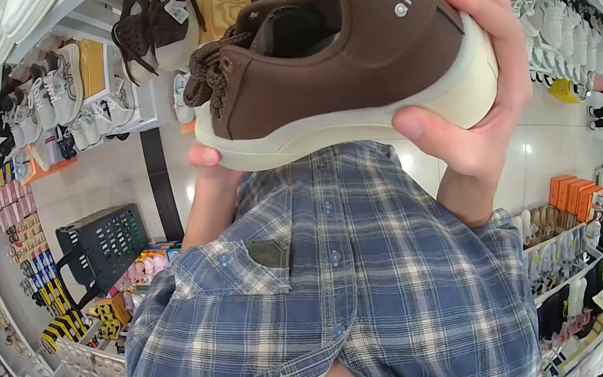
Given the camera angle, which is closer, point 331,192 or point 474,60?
point 474,60

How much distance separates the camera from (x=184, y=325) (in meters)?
0.20

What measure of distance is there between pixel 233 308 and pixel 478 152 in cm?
21.2

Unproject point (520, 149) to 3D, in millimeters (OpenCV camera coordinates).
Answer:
(1582, -300, 1383)

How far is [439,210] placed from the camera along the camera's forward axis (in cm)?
29.4

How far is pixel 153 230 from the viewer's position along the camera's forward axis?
5.248ft

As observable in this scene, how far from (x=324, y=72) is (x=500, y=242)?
0.918 ft

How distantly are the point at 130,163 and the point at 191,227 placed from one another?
5.022 feet

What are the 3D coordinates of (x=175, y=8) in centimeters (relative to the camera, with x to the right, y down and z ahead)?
(-27.0, -39.6, 42.2)

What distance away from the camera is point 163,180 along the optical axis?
1.50 meters

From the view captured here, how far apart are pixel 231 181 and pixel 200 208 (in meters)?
0.06

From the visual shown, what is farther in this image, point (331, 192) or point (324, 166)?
point (324, 166)

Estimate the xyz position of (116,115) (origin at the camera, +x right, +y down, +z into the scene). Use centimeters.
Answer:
(-72.1, -29.3, 81.1)

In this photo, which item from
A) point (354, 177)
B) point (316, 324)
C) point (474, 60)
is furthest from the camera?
point (354, 177)

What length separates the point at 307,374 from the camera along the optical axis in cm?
13.4

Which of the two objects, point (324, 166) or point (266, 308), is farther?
point (324, 166)

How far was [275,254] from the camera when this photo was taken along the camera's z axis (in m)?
0.22

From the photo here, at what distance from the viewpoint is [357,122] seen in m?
0.14

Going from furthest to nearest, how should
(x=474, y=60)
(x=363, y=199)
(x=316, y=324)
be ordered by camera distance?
(x=363, y=199) > (x=316, y=324) > (x=474, y=60)

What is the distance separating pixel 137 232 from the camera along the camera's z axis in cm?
142.0

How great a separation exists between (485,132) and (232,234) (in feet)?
0.80

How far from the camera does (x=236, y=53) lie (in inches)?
4.58

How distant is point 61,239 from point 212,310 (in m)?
1.67
